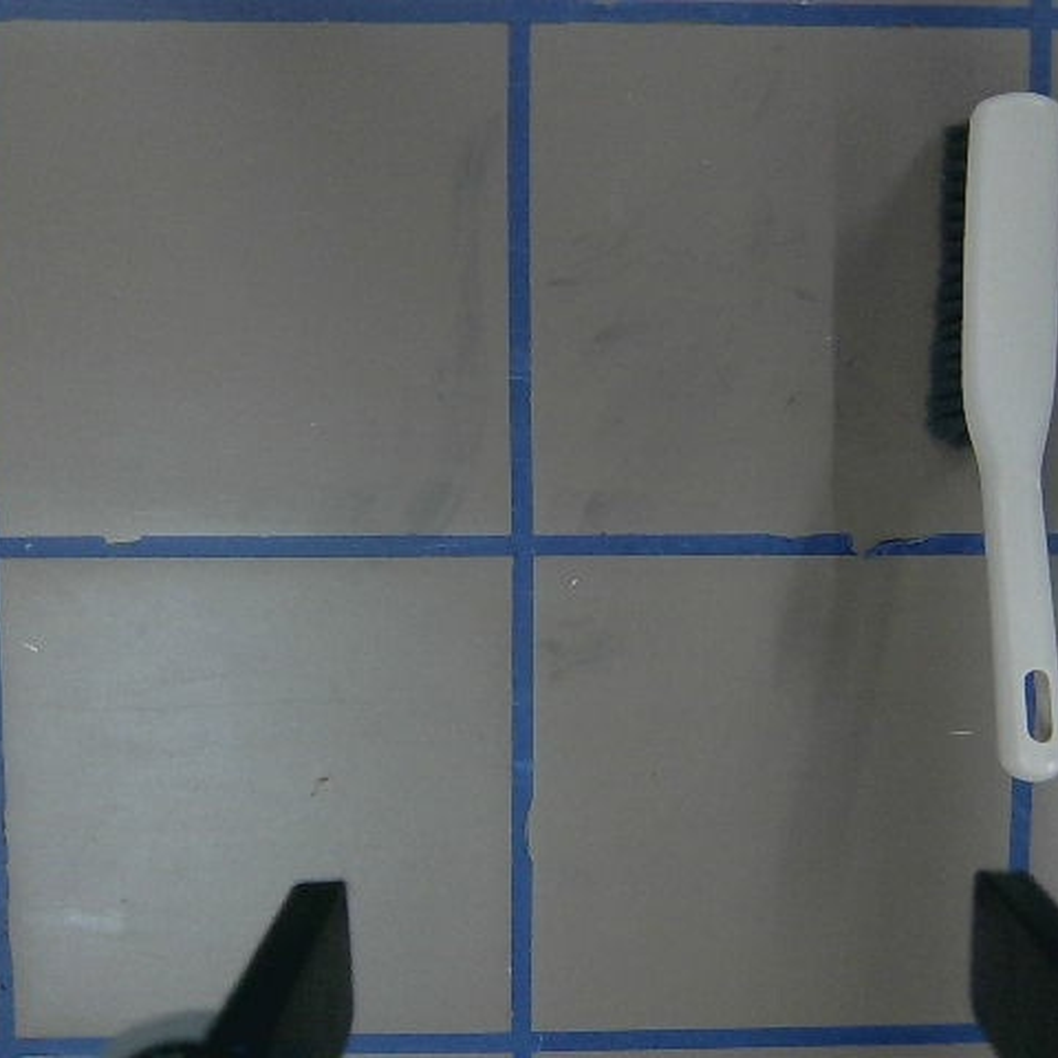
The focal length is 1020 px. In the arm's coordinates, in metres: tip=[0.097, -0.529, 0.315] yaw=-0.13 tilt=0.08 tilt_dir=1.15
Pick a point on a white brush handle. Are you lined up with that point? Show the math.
White brush handle: at (1019, 131)
Where the gripper would land: (593, 644)
Gap right in the picture ≈ 0.175 m
Gap up in the picture ≈ 0.214 m
Picture right, in the arm's axes = (cos(yaw), sin(yaw)) = (cos(-0.13), sin(-0.13)) = (0.992, -0.130)
Picture up, in the arm's axes = (-sin(yaw), cos(yaw)) = (0.130, 0.992)
Move = gap right * picture right + gap up * picture up = 0.175 * (0.992, -0.130) + 0.214 * (0.130, 0.992) = (0.201, 0.190) m
Target = tip + move = (0.097, -0.529) + (0.201, 0.190) = (0.298, -0.339) m
Length of the move = sqrt(0.201^2 + 0.190^2) = 0.277 m
Lined up (within 0.02 m)? 0.277 >= 0.02, so no
